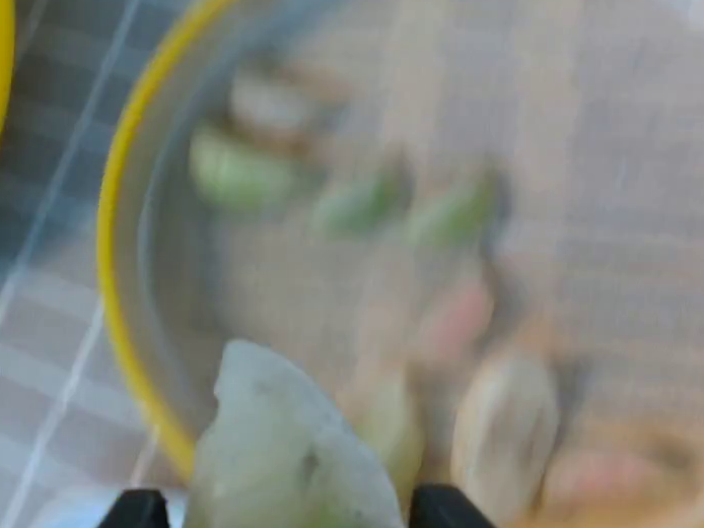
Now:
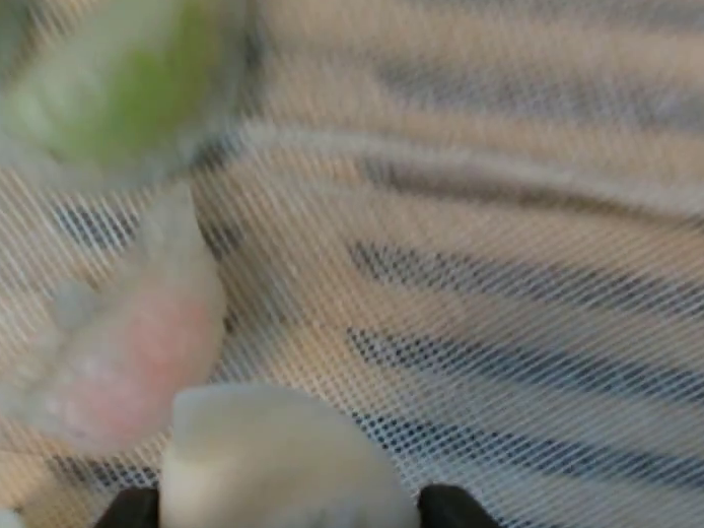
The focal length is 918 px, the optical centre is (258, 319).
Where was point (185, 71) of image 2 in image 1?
[480, 202]
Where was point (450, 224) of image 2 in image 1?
[603, 270]
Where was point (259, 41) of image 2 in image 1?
[513, 190]
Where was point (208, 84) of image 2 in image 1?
[490, 207]
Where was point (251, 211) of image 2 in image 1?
[507, 264]
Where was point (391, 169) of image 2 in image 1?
[574, 245]
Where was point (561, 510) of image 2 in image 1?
[663, 409]
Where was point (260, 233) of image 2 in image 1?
[511, 273]
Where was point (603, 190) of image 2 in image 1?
[677, 254]
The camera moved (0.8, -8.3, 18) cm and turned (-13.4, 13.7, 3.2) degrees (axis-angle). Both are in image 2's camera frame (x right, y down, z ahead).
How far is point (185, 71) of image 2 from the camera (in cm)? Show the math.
In image 1: (480, 202)
Lens distortion: small
Without the rotation = (480, 202) rotated by (13.4, -13.7, -3.2) degrees = (249, -28)
Parallax in y = -28 - 71 = -99 px
Pixels from centre = -28 - 319 = -347 px
Depth = (focal length * move down - pixels from centre * move ahead) / parallax = (918 * (-8.3) - (-347) * 18) / (-99) = (-7619.4 - (-6246)) / (-99) = -1373.4 / (-99) = 13.9 cm
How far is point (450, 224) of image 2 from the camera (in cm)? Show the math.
In image 1: (603, 270)
Lens distortion: small
Without the rotation = (603, 270) rotated by (13.4, -13.7, -3.2) degrees = (368, 43)
Parallax in y = 43 - 224 = -181 px
Pixels from centre = 43 - 319 = -276 px
Depth = (focal length * move down - pixels from centre * move ahead) / parallax = (918 * (-8.3) - (-276) * 18) / (-181) = (-7619.4 - (-4968)) / (-181) = -2651.4 / (-181) = 14.6 cm
